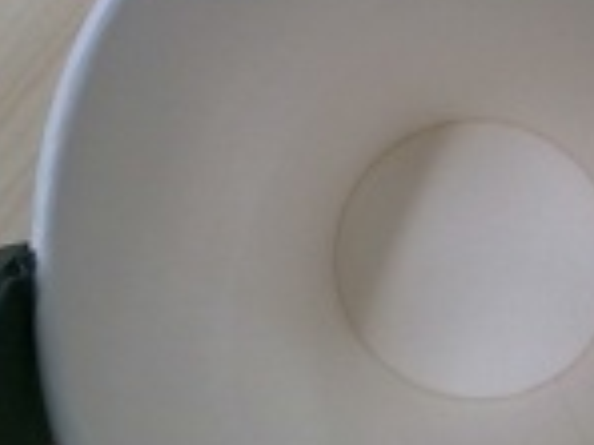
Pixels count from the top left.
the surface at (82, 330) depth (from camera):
8.7 centimeters.
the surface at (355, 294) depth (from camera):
12.6 centimeters.
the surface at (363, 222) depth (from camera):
12.8 centimeters.
